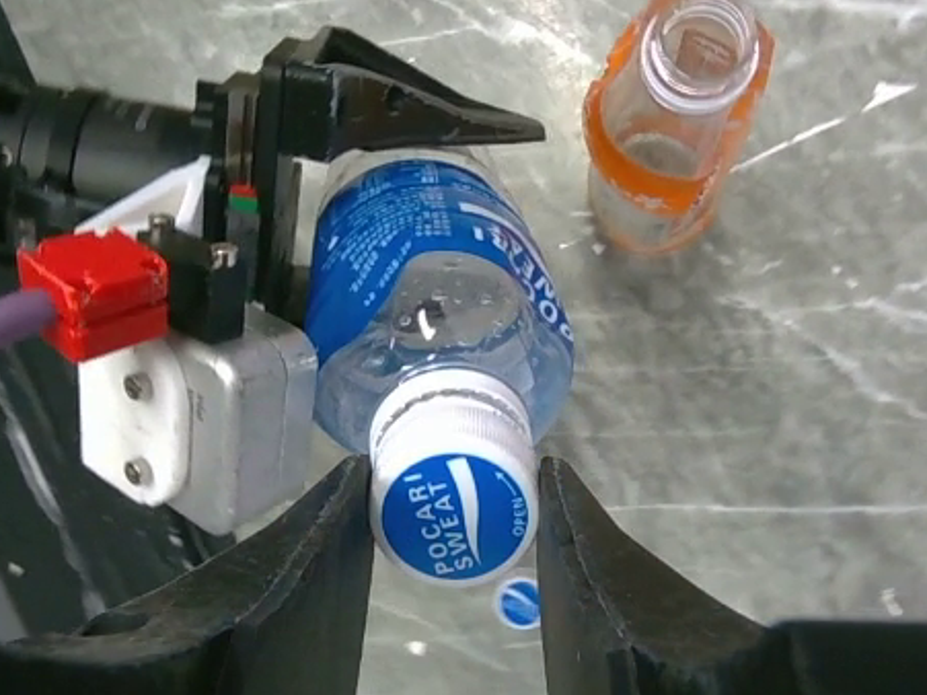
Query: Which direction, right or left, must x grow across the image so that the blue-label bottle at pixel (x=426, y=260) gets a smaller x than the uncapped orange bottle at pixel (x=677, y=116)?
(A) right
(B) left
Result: A
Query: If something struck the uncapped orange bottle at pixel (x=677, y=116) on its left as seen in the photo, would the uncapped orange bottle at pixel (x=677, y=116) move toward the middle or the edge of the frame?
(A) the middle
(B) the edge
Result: B
